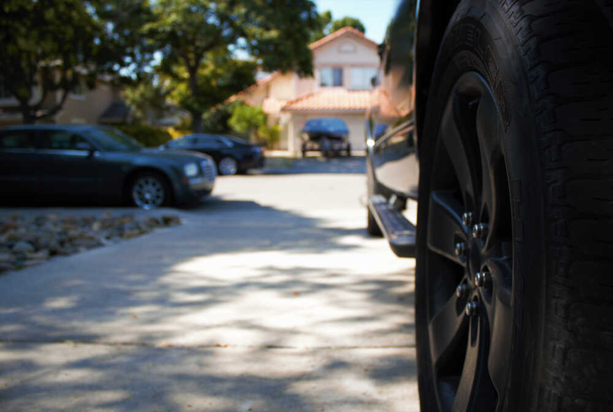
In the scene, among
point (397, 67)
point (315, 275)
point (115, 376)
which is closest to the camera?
point (115, 376)

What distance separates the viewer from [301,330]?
2953 mm

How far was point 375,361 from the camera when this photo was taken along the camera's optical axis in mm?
2527

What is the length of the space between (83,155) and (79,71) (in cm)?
1601

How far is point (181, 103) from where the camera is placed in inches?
1146

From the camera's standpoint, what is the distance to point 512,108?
106cm

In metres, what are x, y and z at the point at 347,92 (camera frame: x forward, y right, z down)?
(40.16, 2.74, -7.50)

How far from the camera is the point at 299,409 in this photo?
6.84 ft

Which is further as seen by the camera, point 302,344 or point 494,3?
point 302,344

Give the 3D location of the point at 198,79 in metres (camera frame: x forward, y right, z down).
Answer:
(34.88, -6.23, -7.29)

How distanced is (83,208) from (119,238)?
3.56 m

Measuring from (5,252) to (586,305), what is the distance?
5.26 metres

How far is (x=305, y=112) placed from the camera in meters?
38.1

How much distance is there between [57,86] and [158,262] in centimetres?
2029

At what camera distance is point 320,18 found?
1088 inches

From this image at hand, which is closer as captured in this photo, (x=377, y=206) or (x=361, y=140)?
(x=377, y=206)

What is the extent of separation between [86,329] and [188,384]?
94 cm

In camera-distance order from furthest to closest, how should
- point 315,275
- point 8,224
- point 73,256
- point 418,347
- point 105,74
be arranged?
1. point 105,74
2. point 8,224
3. point 73,256
4. point 315,275
5. point 418,347

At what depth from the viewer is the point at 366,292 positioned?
3.69 m

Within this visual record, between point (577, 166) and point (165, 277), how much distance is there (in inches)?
142

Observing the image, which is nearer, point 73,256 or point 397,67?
point 397,67

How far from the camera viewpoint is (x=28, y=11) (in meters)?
17.2

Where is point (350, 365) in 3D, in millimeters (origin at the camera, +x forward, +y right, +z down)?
(2486, 183, 653)
